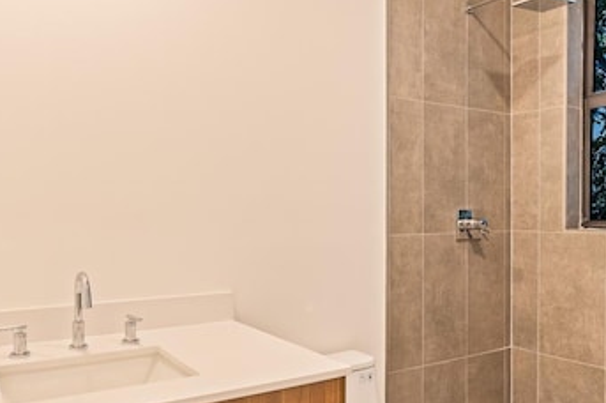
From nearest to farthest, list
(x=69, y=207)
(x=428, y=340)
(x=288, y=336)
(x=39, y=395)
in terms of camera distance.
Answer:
(x=39, y=395) < (x=69, y=207) < (x=288, y=336) < (x=428, y=340)

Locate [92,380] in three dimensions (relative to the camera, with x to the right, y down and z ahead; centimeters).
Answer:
(-56, 48, 139)

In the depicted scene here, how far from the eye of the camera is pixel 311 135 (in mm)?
2053

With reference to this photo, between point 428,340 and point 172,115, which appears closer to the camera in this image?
point 172,115

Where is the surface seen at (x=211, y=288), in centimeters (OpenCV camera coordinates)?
(-30, 29, 178)

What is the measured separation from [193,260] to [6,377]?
2.15 feet

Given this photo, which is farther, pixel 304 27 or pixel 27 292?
pixel 304 27

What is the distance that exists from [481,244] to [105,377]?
175 centimetres

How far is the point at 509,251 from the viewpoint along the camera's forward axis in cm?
267

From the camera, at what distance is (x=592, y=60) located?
258cm

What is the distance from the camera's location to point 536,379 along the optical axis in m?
2.56

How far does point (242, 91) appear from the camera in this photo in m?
1.89

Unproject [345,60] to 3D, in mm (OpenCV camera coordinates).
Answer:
(149, -520, 2159)

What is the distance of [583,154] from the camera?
8.40 ft

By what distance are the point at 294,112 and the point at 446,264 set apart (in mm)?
943

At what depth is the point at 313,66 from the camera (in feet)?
6.80

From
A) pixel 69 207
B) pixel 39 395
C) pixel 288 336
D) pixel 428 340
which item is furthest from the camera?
pixel 428 340

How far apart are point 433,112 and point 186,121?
3.64ft

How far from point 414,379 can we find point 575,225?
38.1 inches

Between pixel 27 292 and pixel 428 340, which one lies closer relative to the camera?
pixel 27 292

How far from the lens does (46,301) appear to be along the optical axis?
1.49 m

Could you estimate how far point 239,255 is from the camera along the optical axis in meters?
1.85

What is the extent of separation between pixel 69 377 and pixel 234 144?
2.95ft
